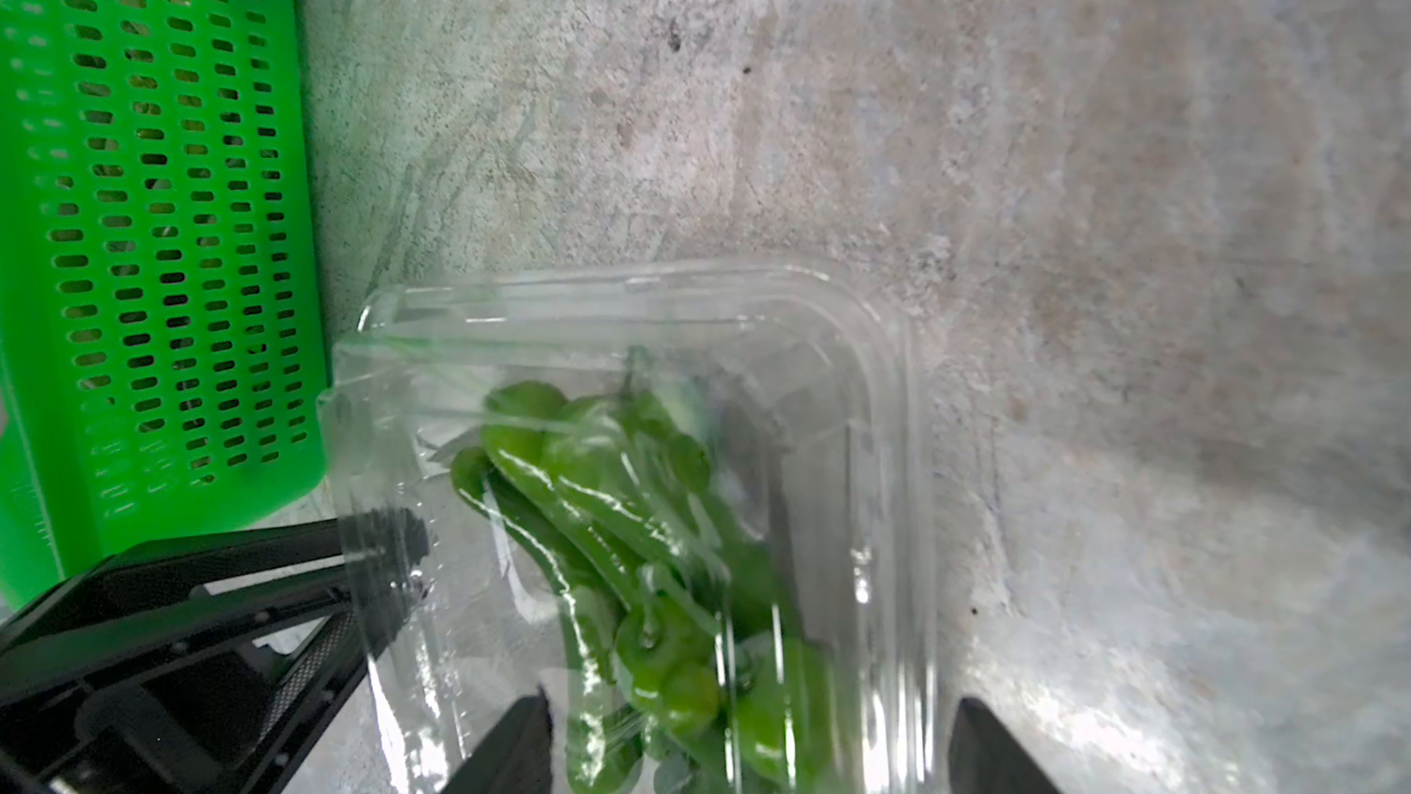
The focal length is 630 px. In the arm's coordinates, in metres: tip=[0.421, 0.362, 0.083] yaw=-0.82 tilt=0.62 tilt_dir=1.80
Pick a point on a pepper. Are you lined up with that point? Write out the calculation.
Pepper: at (604, 783)
Where the gripper would land if lowered vertically: (906, 561)
Offset right in the image ≈ -0.053 m
Offset up in the image ≈ -0.046 m
Image right, in the arm's axes = (cos(yaw), sin(yaw)) = (cos(-0.82), sin(-0.82)) = (0.682, -0.731)
Image up, in the arm's axes = (-sin(yaw), cos(yaw)) = (0.731, 0.682)
Move = offset right · image right + offset up · image up = -0.053 · (0.682, -0.731) + (-0.046) · (0.731, 0.682) = (-0.070, 0.007) m
Target = tip + move = (0.421, 0.362) + (-0.070, 0.007) = (0.351, 0.369) m
Length of the move = √((-0.070)² + 0.007²) = 0.070 m
Lined up (within 0.02 m)? 0.070 ≥ 0.02, so no
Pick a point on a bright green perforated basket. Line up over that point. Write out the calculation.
Bright green perforated basket: at (105, 171)
Where the gripper would land if lowered vertically: (906, 561)
Offset right in the image ≈ -0.231 m
Offset up in the image ≈ 0.088 m
Image right, in the arm's axes = (cos(yaw), sin(yaw)) = (cos(-0.82), sin(-0.82)) = (0.682, -0.731)
Image up, in the arm's axes = (-sin(yaw), cos(yaw)) = (0.731, 0.682)
Move = offset right · image right + offset up · image up = -0.231 · (0.682, -0.731) + 0.088 · (0.731, 0.682) = (-0.093, 0.229) m
Target = tip + move = (0.421, 0.362) + (-0.093, 0.229) = (0.328, 0.591) m
Length of the move = √((-0.093)² + 0.229²) = 0.247 m
Lined up before the move (within 0.02 m)? 0.247 ≥ 0.02, so no
